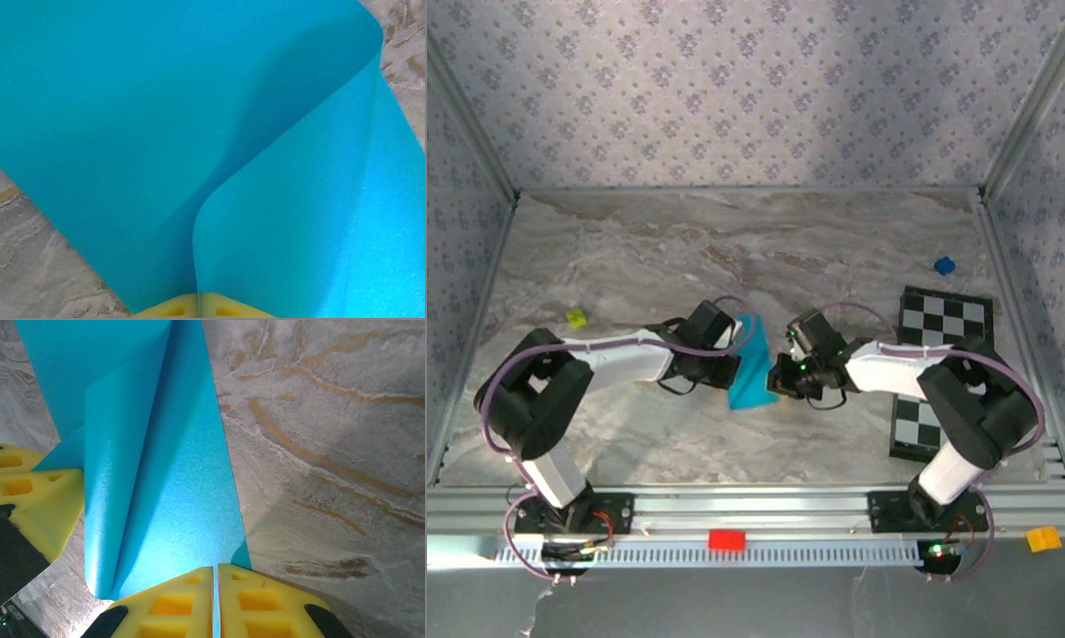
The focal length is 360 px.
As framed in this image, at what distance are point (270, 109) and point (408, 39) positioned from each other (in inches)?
2.03

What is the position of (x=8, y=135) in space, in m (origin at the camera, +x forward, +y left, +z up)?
(0.077, 0.046, 0.005)

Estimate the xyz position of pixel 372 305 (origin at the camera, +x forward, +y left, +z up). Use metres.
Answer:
(0.111, -0.050, -0.046)

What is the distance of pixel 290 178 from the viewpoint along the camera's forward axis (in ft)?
0.322

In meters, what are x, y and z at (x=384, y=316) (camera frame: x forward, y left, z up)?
(0.112, -0.055, -0.050)

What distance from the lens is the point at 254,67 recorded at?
0.095 meters

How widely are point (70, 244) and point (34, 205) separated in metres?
0.013

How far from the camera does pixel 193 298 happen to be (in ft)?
0.276

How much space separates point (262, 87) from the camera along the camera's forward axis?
9.6 cm

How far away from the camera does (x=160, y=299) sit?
3.50 inches

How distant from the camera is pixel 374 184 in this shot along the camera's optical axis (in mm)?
109

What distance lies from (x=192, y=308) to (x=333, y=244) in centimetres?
4.7

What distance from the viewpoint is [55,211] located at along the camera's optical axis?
0.081 meters

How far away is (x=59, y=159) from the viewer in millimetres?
81

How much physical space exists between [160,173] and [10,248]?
0.039 metres

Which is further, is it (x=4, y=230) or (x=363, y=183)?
(x=363, y=183)

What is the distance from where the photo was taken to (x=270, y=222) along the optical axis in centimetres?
9.7

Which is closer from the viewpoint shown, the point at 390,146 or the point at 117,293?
the point at 117,293

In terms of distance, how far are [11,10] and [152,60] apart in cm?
3.3

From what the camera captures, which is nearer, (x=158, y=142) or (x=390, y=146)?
(x=158, y=142)

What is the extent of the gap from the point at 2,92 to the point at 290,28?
74 mm
